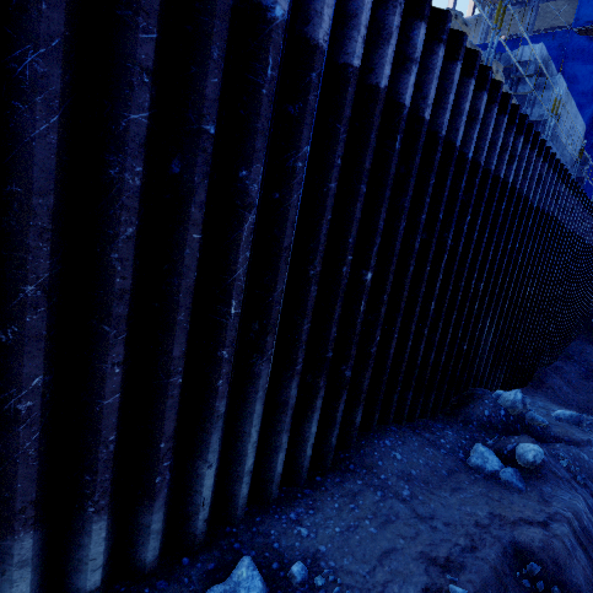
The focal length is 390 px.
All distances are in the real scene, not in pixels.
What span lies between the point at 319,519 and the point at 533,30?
158 feet

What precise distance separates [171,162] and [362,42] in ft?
7.63

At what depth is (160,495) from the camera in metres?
3.50

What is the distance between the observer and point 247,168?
3355mm

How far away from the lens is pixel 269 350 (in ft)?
13.2

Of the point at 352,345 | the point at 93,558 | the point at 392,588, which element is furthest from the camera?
the point at 352,345

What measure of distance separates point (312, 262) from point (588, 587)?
5277 mm

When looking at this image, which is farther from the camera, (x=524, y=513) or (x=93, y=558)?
(x=524, y=513)

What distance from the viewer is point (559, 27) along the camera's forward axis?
116 feet

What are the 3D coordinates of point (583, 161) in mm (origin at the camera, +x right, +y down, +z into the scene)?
(9954, -4640, 13222)

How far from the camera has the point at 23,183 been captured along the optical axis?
2.36m

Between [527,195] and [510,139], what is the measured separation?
6.71 feet

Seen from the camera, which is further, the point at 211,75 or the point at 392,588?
the point at 392,588

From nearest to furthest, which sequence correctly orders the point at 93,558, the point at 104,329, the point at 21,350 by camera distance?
1. the point at 21,350
2. the point at 104,329
3. the point at 93,558

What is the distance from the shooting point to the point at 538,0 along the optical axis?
3308cm

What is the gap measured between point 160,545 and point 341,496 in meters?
2.24

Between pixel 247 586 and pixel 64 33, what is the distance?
4364 millimetres

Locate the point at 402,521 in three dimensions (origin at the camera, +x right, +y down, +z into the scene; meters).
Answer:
(1.29, 2.73, 4.60)

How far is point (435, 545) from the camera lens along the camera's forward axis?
433 cm

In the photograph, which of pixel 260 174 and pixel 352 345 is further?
pixel 352 345

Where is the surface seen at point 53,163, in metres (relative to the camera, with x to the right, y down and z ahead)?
(-1.41, -0.77, 2.41)

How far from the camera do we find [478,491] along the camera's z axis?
552 cm

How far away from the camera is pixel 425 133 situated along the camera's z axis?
5010mm
